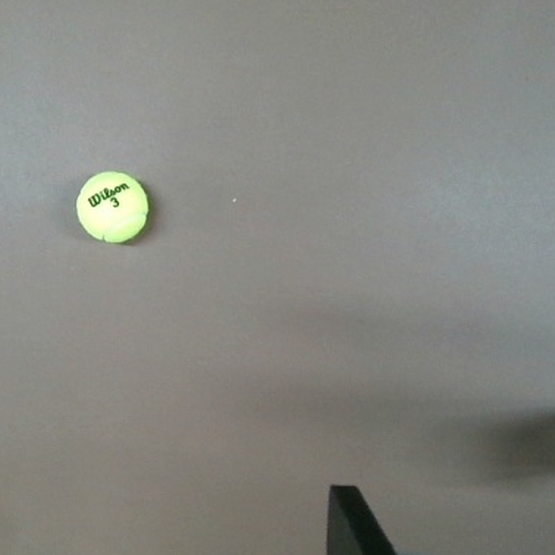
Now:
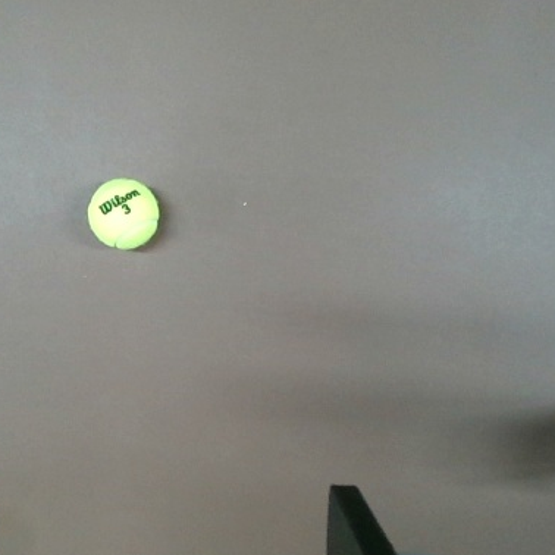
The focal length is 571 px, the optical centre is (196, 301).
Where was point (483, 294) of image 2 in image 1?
[469, 296]
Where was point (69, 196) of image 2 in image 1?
[59, 187]
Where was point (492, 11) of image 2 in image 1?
[485, 14]
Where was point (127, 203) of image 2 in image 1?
[115, 196]
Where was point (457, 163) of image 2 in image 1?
[446, 165]
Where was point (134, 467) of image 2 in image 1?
[117, 460]
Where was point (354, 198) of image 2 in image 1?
[343, 198]
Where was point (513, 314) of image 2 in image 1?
[497, 317]
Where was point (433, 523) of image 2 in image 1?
[413, 522]
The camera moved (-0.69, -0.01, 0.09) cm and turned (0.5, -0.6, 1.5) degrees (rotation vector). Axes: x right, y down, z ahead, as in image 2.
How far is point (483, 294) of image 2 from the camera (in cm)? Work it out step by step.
Match in image 1: (469, 296)
Lens distortion: small
Without the rotation = (469, 296) rotated by (-0.5, 0.6, -1.5) degrees = (476, 294)
Disparity in x = 476 − 483 = -7 px, too small to triangulate
Depth ≈ 60.0 cm
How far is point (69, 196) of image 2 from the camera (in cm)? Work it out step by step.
Match in image 1: (59, 187)
Lens distortion: small
Without the rotation = (59, 187) rotated by (-0.5, 0.6, -1.5) degrees = (63, 196)
Disparity in x = 63 − 69 = -6 px, too small to triangulate
Depth ≈ 59.1 cm
